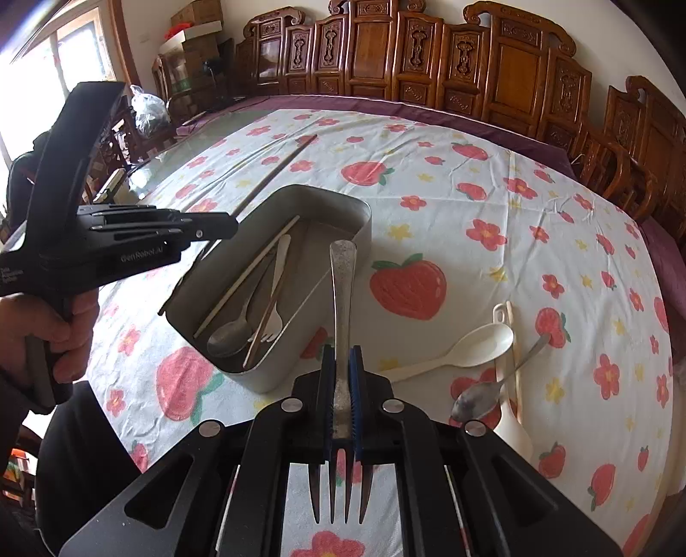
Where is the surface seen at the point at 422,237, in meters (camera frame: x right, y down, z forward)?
(0.097, -0.062, 0.301)

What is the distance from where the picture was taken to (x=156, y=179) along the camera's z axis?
0.507 m

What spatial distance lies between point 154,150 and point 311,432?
198.3 centimetres

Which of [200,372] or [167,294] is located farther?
[167,294]

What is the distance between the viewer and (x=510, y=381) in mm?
193

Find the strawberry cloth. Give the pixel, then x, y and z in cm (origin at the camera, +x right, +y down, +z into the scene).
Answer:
[472,172], at (22.8, -20.5, 38.8)

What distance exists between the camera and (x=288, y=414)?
0.244 feet

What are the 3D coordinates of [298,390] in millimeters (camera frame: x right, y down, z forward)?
(-16, 37, 91)

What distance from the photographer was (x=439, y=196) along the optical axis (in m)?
0.347

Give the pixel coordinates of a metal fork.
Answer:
(343,291)

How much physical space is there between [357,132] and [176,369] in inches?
21.49

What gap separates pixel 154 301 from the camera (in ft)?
0.908

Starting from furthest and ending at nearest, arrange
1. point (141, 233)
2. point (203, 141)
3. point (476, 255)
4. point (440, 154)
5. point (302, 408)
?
point (203, 141)
point (440, 154)
point (476, 255)
point (141, 233)
point (302, 408)

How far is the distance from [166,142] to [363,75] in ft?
4.430

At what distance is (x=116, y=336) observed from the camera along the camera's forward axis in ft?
0.819

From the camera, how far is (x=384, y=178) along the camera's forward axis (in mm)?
380

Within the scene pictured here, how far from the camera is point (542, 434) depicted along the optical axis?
0.158 metres

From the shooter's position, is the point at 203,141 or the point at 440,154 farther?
the point at 203,141

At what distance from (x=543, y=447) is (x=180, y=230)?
32.1 centimetres
